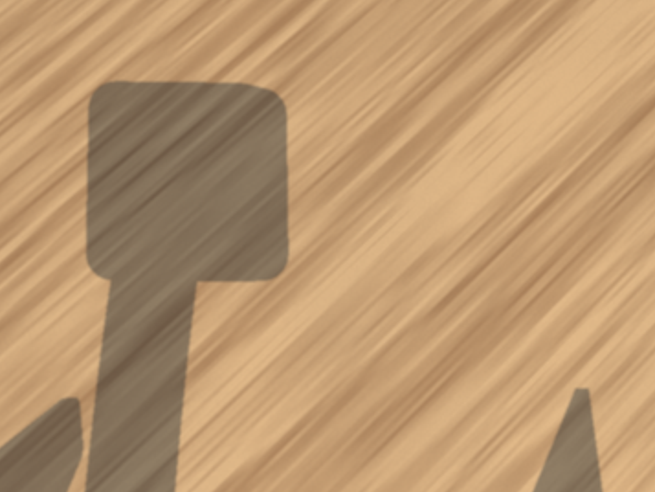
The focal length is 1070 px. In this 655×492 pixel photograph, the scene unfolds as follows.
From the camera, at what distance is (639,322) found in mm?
222

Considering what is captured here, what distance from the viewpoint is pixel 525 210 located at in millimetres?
224

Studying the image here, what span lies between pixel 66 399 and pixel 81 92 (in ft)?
0.203

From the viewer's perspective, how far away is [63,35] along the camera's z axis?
0.224 metres

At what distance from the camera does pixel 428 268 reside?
0.725 ft

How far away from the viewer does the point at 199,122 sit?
0.223 meters

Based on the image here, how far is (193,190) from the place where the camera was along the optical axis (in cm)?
22.1

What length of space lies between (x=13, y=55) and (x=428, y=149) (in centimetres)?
8.7

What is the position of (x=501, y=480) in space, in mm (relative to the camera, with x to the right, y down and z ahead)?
(35, 47, 215)

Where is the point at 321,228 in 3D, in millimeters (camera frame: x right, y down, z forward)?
(-1, -4, 221)

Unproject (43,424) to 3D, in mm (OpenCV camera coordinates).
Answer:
(-54, 34, 211)

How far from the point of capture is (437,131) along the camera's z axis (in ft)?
0.742

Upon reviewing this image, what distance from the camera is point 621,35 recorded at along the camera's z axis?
0.763 feet

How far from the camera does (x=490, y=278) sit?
222 mm
